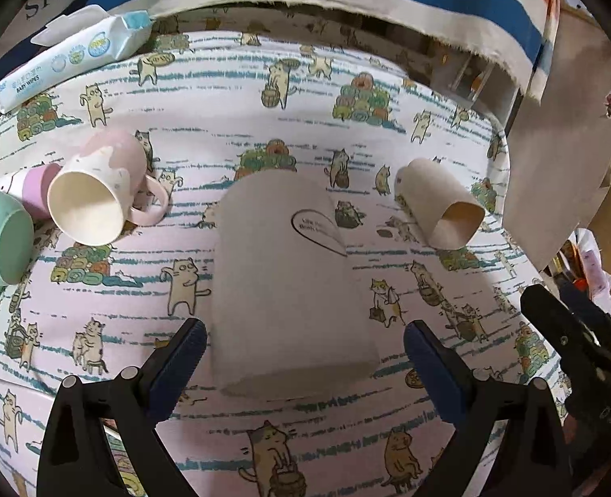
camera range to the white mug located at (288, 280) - 95 mm
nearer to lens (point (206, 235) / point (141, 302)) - point (141, 302)
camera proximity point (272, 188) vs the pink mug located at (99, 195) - point (272, 188)
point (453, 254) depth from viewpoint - 256 mm
